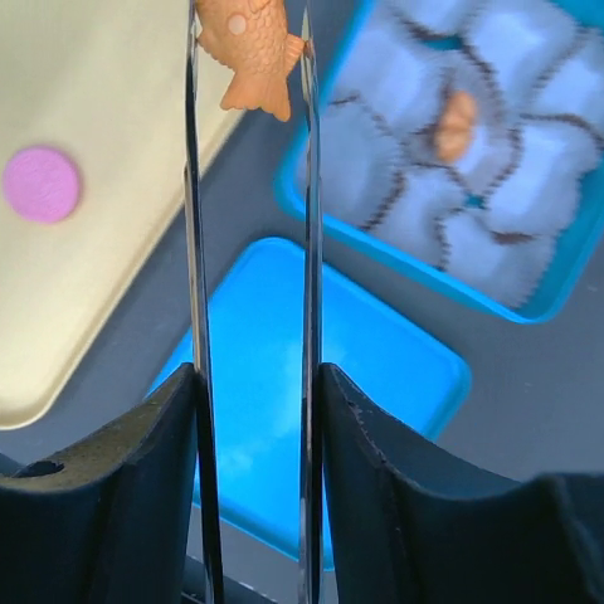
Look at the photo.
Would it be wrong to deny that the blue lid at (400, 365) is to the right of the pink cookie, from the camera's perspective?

yes

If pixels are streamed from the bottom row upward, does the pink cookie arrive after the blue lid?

yes

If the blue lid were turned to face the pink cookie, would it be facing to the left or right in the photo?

left

